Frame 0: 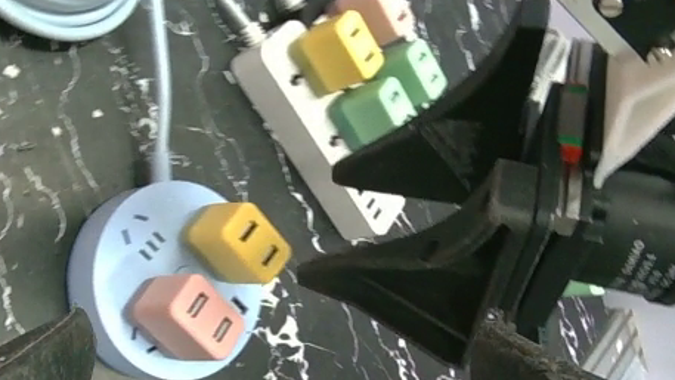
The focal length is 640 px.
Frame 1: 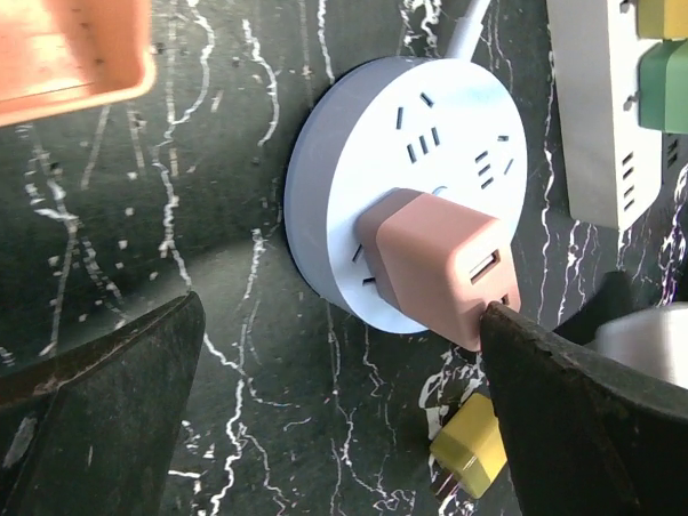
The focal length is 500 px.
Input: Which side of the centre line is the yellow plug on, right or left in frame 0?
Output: left
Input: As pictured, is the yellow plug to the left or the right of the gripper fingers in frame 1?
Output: right
